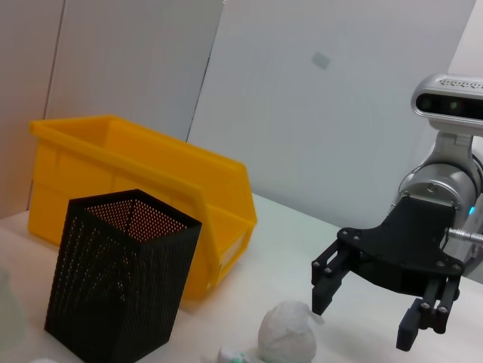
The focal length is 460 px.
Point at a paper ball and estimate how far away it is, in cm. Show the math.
Location: (287, 333)
Edge pixels: (259, 326), (315, 339)
Size in pixels = √((315 − 259)² + (339 − 326)²) = 57 px
Physical size ≈ 4.7 cm
Distance from the camera = focal length × physical size ÷ size in pixels = 460 × 4.7 ÷ 57 = 37.9 cm
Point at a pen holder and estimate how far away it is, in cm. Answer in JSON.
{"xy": [121, 283], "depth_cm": 30.8}
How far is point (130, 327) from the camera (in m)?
0.327
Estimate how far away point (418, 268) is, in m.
0.308
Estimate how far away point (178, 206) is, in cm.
41.7
